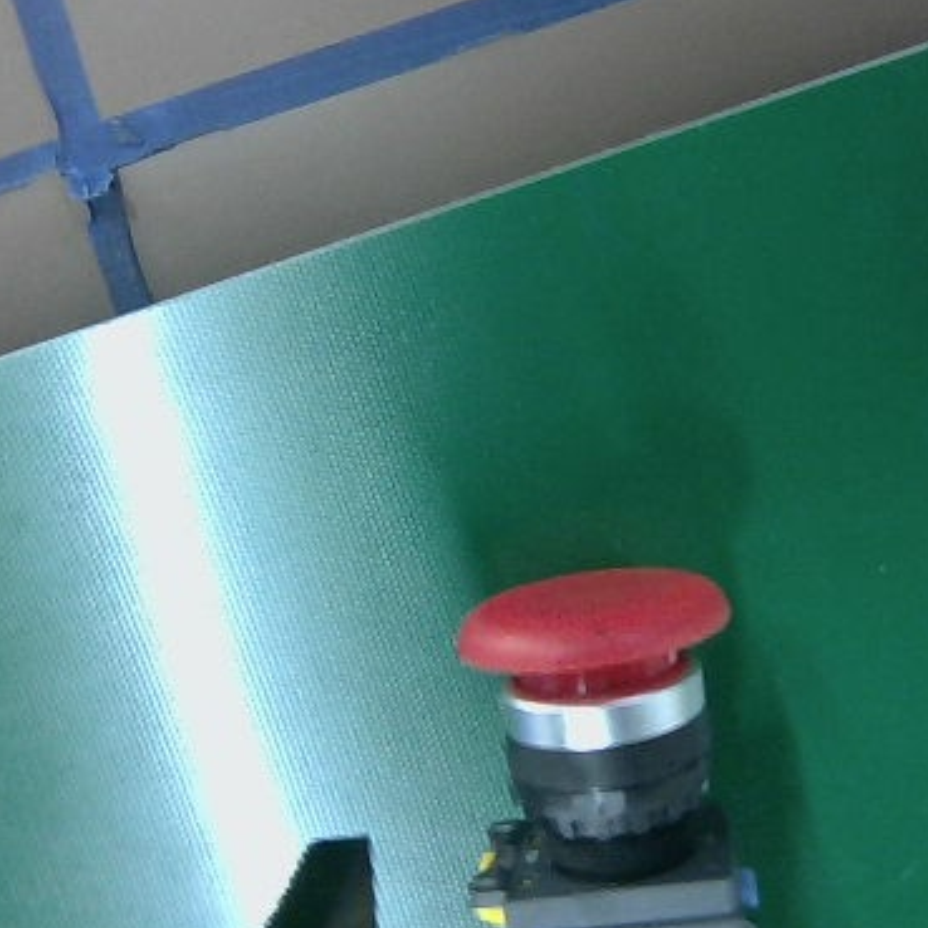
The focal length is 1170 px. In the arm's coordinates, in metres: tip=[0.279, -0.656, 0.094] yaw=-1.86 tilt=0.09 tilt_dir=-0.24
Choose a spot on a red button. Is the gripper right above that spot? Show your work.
Red button: pixel (584, 637)
Going straight down, the gripper lands at: (713, 861)
Error right in the picture ≈ -0.017 m
Error up in the picture ≈ 0.032 m
Picture right, in the arm's axes = (cos(yaw), sin(yaw)) = (cos(-1.86), sin(-1.86)) = (-0.285, -0.958)
Picture up, in the arm's axes = (-sin(yaw), cos(yaw)) = (0.958, -0.285)
Move = error right × picture right + error up × picture up = -0.017 × (-0.285, -0.958) + 0.032 × (0.958, -0.285) = (0.036, 0.007) m
New position = tip + move = (0.279, -0.656) + (0.036, 0.007) = (0.315, -0.649) m
Distance to move = √(0.036² + 0.007²) = 0.037 m
Lined up (within 0.02 m)? 0.037 ≥ 0.02, so no
